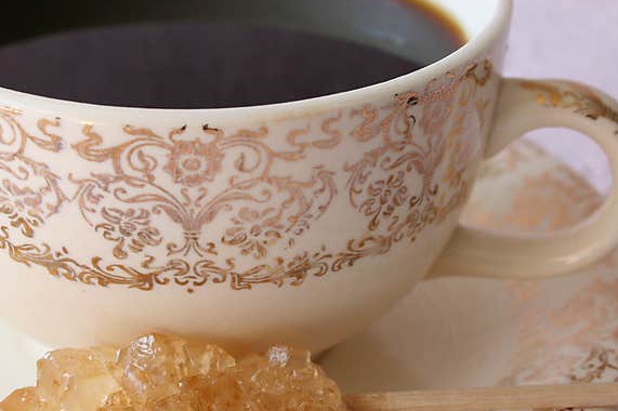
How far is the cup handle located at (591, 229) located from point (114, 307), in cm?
6.9
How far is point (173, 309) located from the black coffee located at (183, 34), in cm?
5.3
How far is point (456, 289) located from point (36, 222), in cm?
7.8
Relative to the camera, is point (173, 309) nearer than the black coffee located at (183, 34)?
yes
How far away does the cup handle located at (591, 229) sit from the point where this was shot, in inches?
10.1
